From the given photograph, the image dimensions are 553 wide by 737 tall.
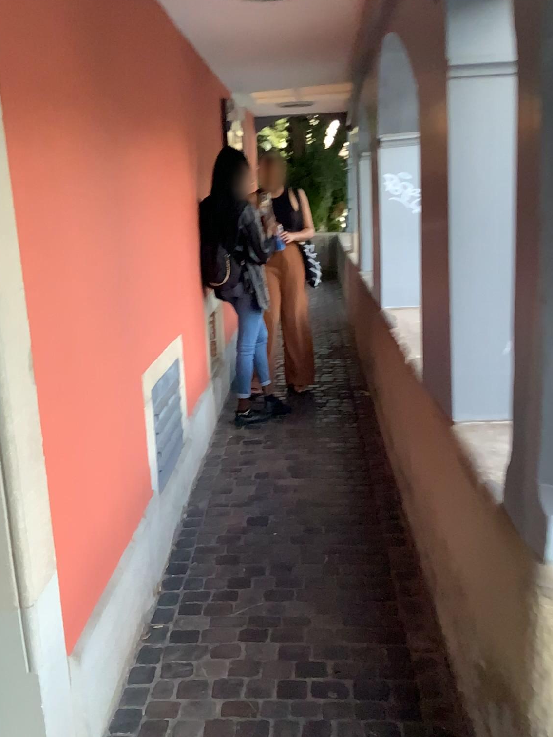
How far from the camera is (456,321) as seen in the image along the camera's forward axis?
2.30 metres

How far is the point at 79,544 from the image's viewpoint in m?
1.98

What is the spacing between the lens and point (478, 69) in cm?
198

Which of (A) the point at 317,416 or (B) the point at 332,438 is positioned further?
(A) the point at 317,416

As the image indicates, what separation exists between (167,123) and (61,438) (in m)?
1.89

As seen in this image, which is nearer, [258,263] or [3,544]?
[3,544]

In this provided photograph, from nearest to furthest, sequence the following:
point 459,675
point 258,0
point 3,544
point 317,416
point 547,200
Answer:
point 547,200 → point 3,544 → point 459,675 → point 258,0 → point 317,416

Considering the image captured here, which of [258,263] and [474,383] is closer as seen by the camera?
[474,383]

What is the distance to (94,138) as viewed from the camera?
2158 millimetres

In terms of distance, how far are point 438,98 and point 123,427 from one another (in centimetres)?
133

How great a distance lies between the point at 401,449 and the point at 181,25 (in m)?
2.26

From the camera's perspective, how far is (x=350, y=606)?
2.64 m

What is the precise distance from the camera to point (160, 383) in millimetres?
3071

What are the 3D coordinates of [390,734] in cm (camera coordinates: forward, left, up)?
(202, -30, -95)

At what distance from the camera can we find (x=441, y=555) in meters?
2.46

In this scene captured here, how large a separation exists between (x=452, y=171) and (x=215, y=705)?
1.61 meters

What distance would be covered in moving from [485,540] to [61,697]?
1.03 meters

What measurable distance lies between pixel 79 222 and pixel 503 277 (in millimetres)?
1116

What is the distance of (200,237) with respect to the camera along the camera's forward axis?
426cm

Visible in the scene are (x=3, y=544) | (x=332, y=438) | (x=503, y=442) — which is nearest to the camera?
(x=3, y=544)

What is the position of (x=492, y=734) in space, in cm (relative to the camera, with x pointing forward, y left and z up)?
(166, -46, -78)

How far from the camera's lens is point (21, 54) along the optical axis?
5.41ft

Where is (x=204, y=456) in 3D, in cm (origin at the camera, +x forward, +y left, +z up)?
(412, 39, -47)
